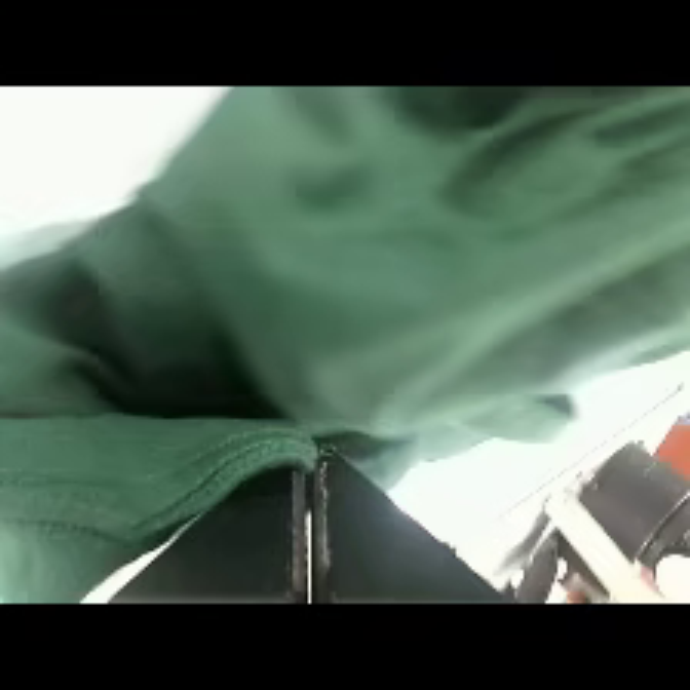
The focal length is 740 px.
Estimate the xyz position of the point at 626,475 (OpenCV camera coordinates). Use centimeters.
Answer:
(30.9, 12.1, 74.9)

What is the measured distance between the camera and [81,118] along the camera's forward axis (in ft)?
0.54

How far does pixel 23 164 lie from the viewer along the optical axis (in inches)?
6.36

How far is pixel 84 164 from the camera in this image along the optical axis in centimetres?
17.1

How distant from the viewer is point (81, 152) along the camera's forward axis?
0.551ft

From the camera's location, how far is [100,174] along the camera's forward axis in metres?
0.17

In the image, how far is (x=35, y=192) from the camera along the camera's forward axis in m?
0.17

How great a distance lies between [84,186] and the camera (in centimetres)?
17.4

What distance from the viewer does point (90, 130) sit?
16.6cm

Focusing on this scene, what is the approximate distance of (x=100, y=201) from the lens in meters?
0.18
